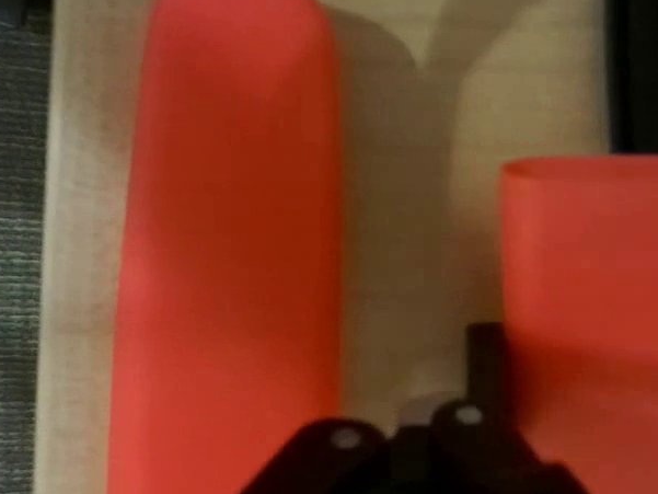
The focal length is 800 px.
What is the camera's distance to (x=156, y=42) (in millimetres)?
149

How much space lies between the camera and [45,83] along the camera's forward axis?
0.82 m

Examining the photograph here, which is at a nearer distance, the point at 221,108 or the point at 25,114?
the point at 221,108

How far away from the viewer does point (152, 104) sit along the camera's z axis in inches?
5.91

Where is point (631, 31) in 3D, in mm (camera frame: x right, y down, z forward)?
(60, -43, 154)

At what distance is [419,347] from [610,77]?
0.231ft

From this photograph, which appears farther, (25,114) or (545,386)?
(25,114)

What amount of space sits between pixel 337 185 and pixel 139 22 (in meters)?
0.05

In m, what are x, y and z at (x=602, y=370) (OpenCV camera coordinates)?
(0.050, 0.023, 0.140)

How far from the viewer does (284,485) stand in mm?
107

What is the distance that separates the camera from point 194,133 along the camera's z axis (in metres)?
0.15

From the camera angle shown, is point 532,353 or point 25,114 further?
point 25,114

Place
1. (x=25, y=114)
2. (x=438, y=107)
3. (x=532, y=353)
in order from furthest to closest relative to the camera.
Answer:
1. (x=25, y=114)
2. (x=438, y=107)
3. (x=532, y=353)

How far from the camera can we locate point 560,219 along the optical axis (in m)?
0.14

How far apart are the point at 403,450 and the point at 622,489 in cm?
5.2

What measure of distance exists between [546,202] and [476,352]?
31 mm

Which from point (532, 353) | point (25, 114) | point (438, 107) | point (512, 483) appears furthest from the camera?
point (25, 114)

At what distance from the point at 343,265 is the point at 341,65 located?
0.132ft

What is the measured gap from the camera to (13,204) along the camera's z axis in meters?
0.83

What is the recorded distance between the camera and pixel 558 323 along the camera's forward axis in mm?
141

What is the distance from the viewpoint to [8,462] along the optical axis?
0.86 m

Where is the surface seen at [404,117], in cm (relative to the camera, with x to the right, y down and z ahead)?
(1.6, -2.6, 16.6)

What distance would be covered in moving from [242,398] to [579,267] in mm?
67
